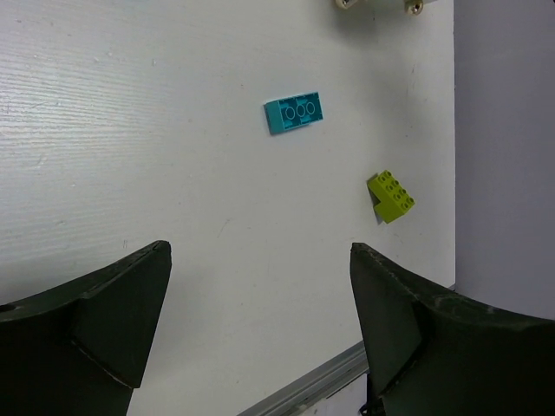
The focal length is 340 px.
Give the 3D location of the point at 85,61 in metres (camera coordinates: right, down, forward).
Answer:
(-0.138, -0.111, 0.250)

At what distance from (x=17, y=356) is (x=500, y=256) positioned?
32.15 inches

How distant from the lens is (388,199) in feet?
1.548

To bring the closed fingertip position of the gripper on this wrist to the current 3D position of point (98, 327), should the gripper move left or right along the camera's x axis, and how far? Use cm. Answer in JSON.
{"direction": "left", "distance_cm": 4.0}

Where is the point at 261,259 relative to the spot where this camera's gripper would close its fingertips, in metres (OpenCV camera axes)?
(-0.005, 0.035, 0.219)

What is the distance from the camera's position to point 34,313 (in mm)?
71

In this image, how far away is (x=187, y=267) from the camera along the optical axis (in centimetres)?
31.3

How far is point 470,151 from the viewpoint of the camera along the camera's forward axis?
0.703 m

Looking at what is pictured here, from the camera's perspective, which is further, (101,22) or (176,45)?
(176,45)

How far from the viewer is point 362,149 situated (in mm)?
475

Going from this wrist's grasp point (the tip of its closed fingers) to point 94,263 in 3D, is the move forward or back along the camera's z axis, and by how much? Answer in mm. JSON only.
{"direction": "forward", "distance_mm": 112}

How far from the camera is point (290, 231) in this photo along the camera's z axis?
39.4cm

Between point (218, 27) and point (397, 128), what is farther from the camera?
point (397, 128)

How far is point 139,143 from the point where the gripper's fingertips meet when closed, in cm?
18.1

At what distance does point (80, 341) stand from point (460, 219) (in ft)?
2.620

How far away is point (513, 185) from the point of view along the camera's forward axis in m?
0.656

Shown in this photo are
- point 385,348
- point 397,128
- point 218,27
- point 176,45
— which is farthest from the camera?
point 397,128

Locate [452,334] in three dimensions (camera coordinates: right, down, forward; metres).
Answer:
(0.035, 0.024, 0.065)

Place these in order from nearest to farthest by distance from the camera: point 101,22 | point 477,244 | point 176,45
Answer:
point 101,22 < point 176,45 < point 477,244

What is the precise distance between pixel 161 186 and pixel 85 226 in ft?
0.223

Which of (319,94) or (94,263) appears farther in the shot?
(319,94)

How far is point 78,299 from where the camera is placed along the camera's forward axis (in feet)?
0.273

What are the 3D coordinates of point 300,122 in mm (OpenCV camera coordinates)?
(32, -97, 370)

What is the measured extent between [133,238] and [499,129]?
703 mm

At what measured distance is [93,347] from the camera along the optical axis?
0.086 metres

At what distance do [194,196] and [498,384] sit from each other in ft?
0.928

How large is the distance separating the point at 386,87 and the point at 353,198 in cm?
18.3
